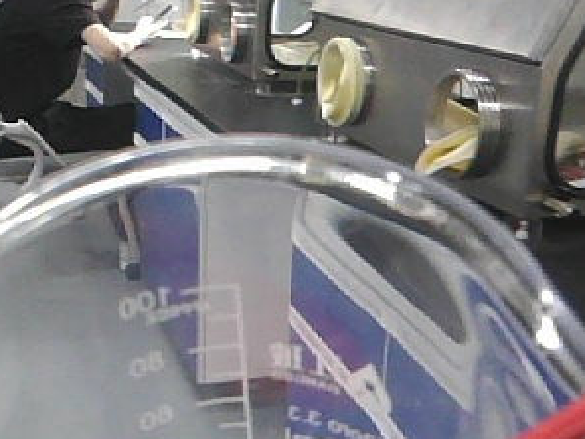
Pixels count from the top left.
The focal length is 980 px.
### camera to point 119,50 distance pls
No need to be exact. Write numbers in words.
two hundred ninety-four centimetres

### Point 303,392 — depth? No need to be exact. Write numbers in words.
seventeen centimetres

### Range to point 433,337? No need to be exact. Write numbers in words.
fourteen centimetres

